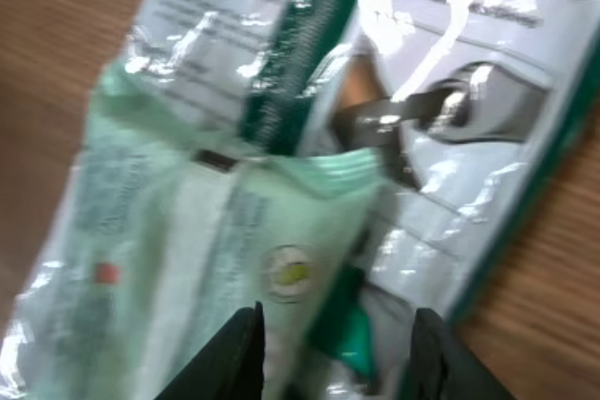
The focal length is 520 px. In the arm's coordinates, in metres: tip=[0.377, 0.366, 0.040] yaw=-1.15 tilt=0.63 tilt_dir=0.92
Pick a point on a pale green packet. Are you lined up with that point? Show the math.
Pale green packet: at (206, 226)
Going straight down, the gripper lands at: (377, 304)
Error right in the image: about -0.033 m
Error up in the image: about 0.018 m
Image right, in the arm's axes = (cos(yaw), sin(yaw)) = (cos(-1.15), sin(-1.15)) = (0.408, -0.913)
Image up, in the arm's axes = (-sin(yaw), cos(yaw)) = (0.913, 0.408)
Move = error right * image right + error up * image up = -0.033 * (0.408, -0.913) + 0.018 * (0.913, 0.408) = (0.003, 0.037) m
Target = tip + move = (0.377, 0.366) + (0.003, 0.037) = (0.380, 0.403) m
Distance to move = sqrt(0.003^2 + 0.037^2) = 0.037 m
Lined up (within 0.02 m)? 0.037 >= 0.02, so no
